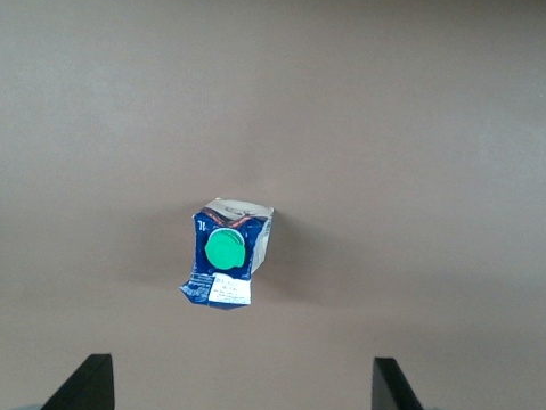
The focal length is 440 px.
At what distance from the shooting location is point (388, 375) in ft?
0.430

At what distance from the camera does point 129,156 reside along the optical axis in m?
0.563

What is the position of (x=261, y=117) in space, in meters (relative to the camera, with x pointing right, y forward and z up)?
(-0.014, 0.553, 0.109)

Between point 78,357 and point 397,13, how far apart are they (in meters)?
0.605

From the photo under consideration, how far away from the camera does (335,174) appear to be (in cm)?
55.5

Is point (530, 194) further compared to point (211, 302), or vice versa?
point (530, 194)

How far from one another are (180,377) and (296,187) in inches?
11.68

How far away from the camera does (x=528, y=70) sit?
53.5 centimetres

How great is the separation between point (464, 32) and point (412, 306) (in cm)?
34.8

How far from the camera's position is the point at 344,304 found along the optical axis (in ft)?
1.864

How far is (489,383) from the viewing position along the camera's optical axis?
1.866ft

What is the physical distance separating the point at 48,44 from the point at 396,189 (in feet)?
1.557

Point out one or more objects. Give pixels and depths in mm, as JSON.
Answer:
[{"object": "milk", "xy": [226, 254], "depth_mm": 373}]

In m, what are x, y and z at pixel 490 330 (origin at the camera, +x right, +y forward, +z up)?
(0.282, 0.563, -0.163)

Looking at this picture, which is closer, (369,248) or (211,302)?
(211,302)

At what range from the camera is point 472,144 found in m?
0.545

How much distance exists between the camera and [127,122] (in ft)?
1.837

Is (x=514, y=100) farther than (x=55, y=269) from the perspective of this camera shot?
No
